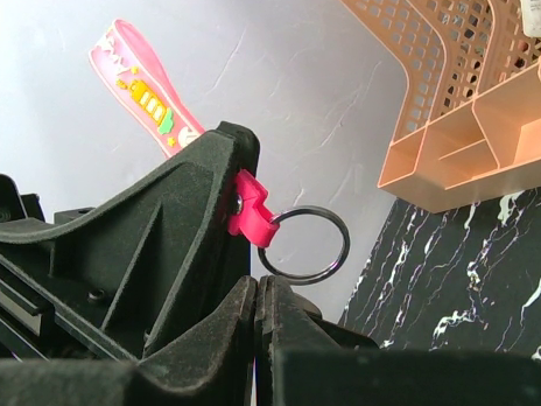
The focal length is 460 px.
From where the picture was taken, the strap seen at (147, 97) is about 18 cm away.
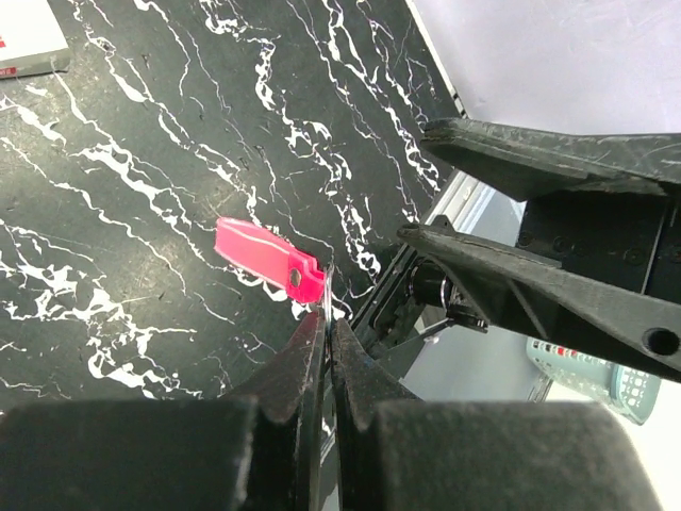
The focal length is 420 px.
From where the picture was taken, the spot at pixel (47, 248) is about 31 cm away.
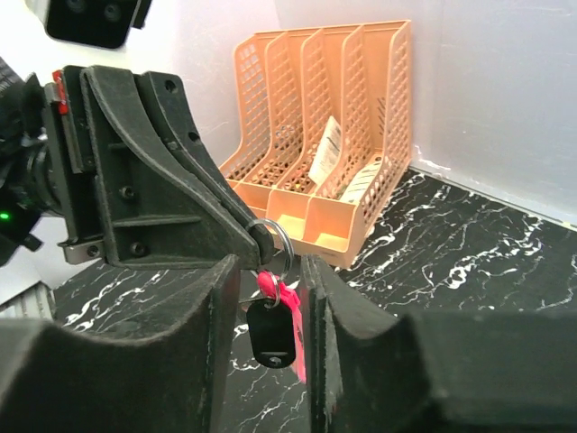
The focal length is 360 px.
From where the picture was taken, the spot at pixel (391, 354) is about 5 cm away.
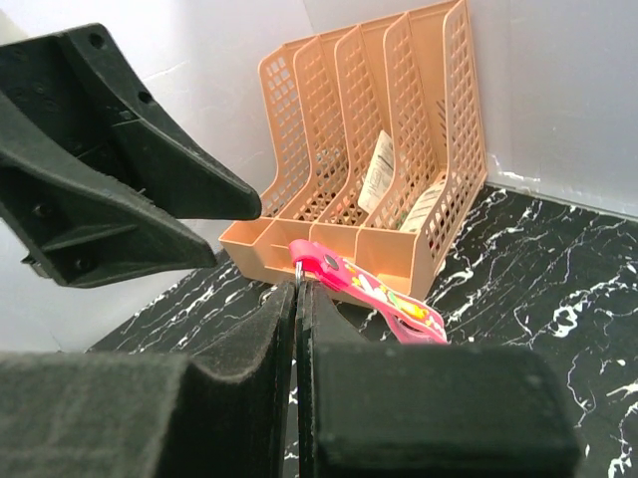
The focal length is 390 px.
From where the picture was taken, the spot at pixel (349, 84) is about 60 cm away.
